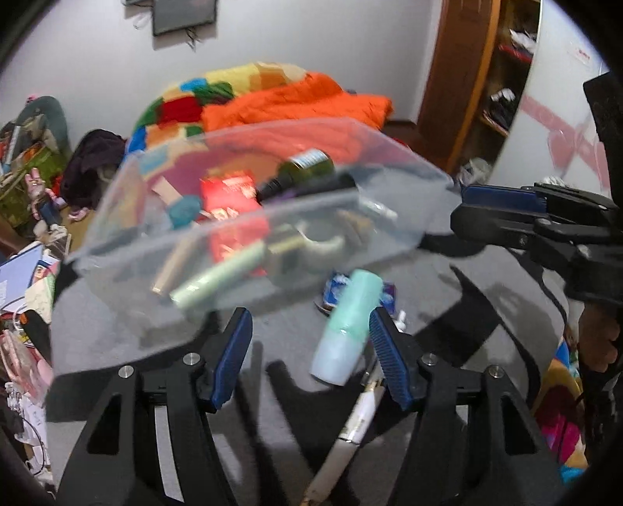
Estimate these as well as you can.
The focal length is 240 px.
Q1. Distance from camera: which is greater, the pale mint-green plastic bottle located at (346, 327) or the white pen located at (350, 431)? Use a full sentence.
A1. Out of the pale mint-green plastic bottle located at (346, 327) and the white pen located at (350, 431), the one further from the camera is the pale mint-green plastic bottle.

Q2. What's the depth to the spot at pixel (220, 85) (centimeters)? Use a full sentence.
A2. Measured from the camera, the spot at pixel (220, 85) is 64.5 cm away.

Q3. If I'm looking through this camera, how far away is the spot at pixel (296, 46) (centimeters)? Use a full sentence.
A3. The z-distance from the camera to the spot at pixel (296, 46) is 122.1 cm.

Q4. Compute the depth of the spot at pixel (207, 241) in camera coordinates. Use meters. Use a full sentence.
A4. The camera sees the spot at pixel (207, 241) at a depth of 0.111 m.

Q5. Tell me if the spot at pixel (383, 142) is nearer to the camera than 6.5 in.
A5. no

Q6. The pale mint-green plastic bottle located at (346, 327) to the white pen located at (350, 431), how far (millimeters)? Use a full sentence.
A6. Measured in 3D, the distance from the pale mint-green plastic bottle located at (346, 327) to the white pen located at (350, 431) is 58 mm.

